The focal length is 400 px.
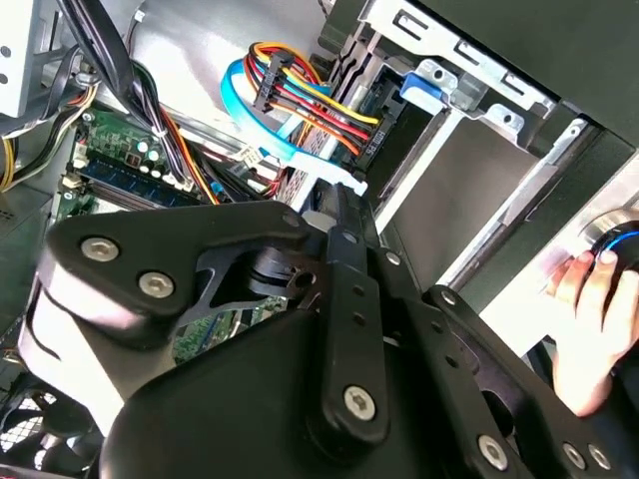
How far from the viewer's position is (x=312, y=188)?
18.6 cm

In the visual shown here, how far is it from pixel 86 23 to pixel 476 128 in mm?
219

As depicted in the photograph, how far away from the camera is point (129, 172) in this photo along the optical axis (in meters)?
0.306

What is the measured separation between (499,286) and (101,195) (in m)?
0.294

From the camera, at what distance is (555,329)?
414mm

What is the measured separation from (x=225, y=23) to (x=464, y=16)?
7.99 inches

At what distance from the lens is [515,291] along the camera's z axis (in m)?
0.422

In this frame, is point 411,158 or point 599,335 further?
point 599,335

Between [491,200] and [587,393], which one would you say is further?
[587,393]

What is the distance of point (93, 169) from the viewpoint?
291 millimetres

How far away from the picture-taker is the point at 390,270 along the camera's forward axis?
117 mm

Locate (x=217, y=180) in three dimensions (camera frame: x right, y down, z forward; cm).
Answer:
(-6.8, -3.8, 26.5)

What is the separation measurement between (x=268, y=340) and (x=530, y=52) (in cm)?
13.1

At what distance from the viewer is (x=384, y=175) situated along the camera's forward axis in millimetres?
179

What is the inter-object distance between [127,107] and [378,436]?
0.756ft

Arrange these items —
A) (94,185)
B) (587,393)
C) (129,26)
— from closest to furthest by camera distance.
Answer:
(129,26) < (94,185) < (587,393)

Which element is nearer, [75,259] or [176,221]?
[75,259]

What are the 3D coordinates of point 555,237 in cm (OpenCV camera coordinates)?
(10.5, 0.0, 17.3)

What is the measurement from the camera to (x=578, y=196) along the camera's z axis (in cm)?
16.3

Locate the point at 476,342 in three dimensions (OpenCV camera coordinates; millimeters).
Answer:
(42, 28, 105)

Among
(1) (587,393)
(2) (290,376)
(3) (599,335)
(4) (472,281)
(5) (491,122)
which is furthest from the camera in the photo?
(1) (587,393)

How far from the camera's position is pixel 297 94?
159 mm
